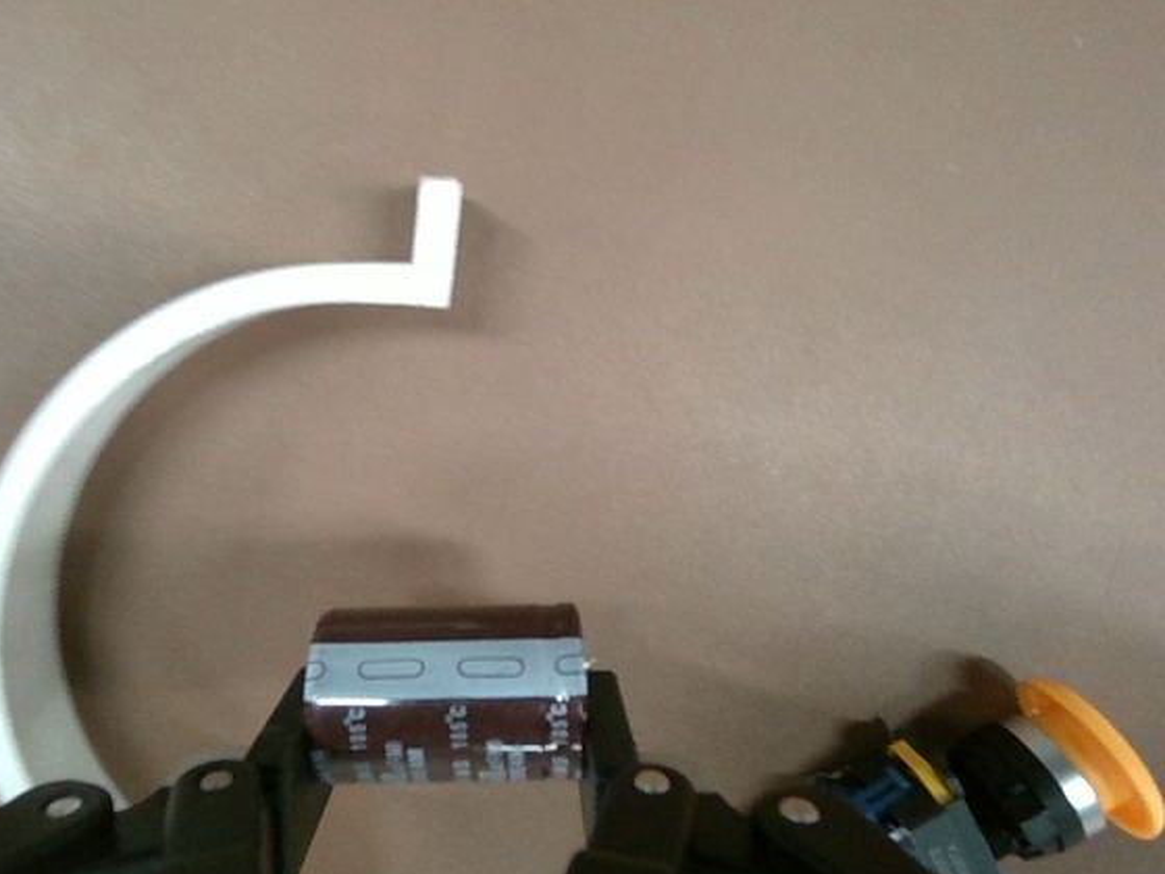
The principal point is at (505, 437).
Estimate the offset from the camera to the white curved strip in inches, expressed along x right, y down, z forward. (-3.5, 0.3, 6.7)
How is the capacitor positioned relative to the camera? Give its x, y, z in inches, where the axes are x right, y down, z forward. (-0.4, 1.6, 5.2)
